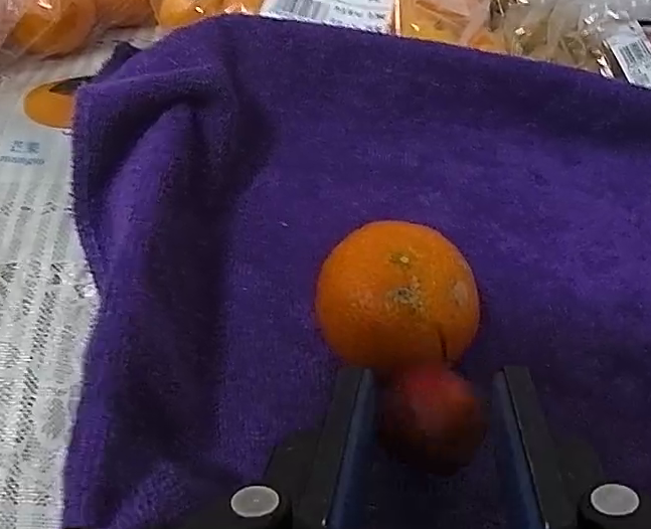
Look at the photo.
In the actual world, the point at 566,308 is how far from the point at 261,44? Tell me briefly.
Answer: approx 14.2 centimetres
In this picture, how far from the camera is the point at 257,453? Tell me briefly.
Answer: 14.2 centimetres from the camera.
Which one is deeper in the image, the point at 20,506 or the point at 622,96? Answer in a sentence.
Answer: The point at 622,96 is farther.
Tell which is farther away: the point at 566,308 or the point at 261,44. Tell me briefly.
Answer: Farther: the point at 261,44
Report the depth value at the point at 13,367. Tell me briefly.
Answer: About 15.1 centimetres from the camera.
